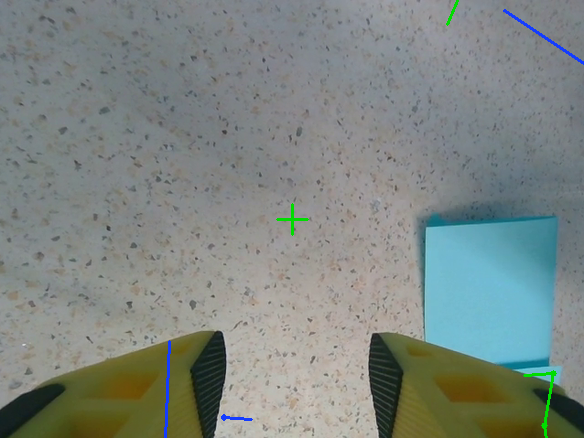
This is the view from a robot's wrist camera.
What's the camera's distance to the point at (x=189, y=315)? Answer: 17.0cm.
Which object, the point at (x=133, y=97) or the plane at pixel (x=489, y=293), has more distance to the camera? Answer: The plane at pixel (x=489, y=293).
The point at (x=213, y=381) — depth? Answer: 8.4cm.
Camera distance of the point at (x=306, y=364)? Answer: 19.4cm.
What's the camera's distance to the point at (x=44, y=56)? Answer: 14.9cm.
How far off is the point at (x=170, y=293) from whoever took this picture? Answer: 16.7cm.
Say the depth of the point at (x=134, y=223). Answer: 16.1cm.
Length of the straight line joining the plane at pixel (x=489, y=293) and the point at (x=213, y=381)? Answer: 21.4cm.
